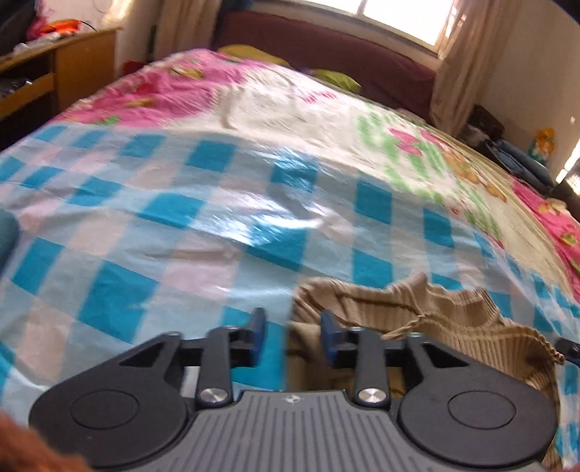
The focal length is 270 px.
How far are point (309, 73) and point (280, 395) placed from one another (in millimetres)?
1732

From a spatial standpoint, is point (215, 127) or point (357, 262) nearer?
point (357, 262)

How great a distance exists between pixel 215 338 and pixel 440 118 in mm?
2003

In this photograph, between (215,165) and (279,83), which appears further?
(279,83)

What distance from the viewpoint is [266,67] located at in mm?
769

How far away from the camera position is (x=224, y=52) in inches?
51.16

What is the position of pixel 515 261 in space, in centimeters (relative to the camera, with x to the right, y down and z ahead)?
(45.0, 1.8, 40.7)

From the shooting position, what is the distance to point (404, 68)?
1415mm

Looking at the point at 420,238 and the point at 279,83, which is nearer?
the point at 420,238

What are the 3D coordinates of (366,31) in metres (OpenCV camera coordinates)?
(0.526, -1.564, 1.382)

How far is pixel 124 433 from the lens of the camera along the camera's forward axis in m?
0.040

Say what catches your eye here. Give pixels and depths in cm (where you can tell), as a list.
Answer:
- wooden desk [73,69]
- dark red headboard [326,44]: 141.3 cm
- checked plastic sheet [174,254]: 21.4 cm
- teal cloth [7,232]

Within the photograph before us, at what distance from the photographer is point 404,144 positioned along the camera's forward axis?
60.5cm

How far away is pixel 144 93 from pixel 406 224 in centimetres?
61.0

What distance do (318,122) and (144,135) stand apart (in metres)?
0.355

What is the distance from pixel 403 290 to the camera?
0.837 ft

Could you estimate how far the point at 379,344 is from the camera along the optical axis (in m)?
0.088

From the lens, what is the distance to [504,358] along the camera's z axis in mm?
229
